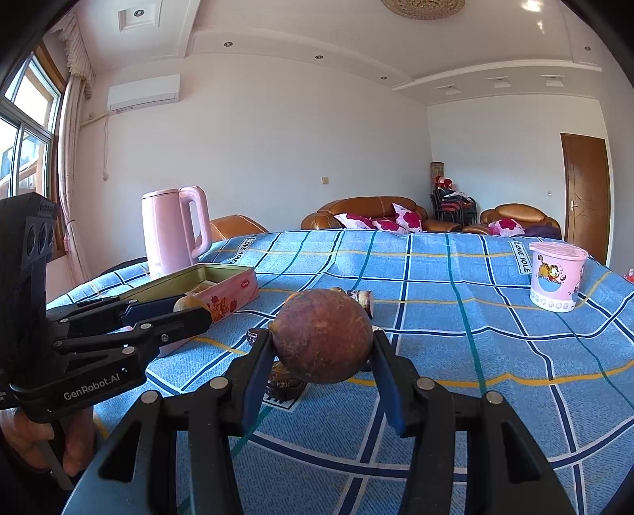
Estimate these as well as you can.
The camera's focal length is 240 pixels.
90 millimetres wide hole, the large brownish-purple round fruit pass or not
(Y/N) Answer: Y
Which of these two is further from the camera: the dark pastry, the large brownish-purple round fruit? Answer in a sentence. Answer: The dark pastry is the farther one.
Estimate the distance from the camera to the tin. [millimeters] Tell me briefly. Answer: Roughly 295 millimetres.
